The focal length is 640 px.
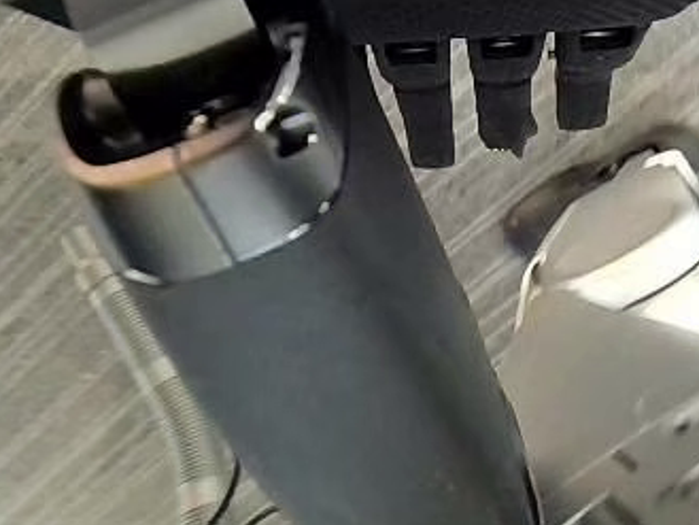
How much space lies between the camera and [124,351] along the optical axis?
0.770m

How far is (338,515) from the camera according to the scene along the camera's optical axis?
98 millimetres

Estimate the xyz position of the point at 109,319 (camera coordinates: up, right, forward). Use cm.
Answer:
(-6.2, -26.8, 76.6)

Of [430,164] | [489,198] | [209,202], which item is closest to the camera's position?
[209,202]

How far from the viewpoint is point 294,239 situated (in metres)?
0.071

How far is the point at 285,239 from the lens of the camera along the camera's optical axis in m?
0.070

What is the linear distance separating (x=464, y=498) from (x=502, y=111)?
77 millimetres

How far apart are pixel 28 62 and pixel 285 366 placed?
77.1 cm

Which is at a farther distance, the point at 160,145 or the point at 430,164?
the point at 430,164

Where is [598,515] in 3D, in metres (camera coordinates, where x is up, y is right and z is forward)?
(-0.067, 0.066, 0.170)

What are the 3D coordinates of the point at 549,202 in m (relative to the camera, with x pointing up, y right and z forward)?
(0.057, 0.195, 0.605)

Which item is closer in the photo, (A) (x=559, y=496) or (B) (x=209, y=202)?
(B) (x=209, y=202)

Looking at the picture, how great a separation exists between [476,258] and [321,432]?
1.864 ft

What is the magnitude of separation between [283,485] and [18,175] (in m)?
0.770

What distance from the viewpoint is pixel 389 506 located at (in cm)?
9.9

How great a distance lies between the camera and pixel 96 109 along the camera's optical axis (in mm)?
70

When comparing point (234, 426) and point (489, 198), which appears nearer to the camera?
point (234, 426)

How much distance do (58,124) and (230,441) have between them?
47 millimetres

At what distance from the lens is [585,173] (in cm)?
59.0

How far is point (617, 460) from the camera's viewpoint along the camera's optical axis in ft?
0.616

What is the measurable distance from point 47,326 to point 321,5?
0.807m

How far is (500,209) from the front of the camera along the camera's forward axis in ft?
2.040

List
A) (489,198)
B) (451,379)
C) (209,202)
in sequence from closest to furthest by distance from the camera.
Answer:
(209,202), (451,379), (489,198)
